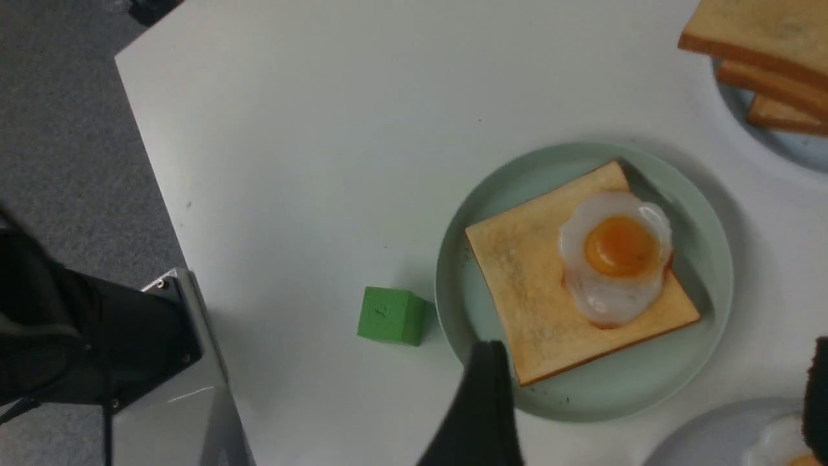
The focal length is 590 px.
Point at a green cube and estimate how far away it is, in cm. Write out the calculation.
Location: (392, 314)
Opposite edges: (361, 311), (423, 320)
Size in pixels = sqrt((423 - 361)^2 + (320 - 311)^2) = 63 px
Real size: about 4.5 cm
Distance from the camera = focal length * real size / size in pixels = 590 * 4.5 / 63 = 42.1 cm
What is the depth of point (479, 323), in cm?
41.2
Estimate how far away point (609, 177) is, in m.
0.387
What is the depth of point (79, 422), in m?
1.642
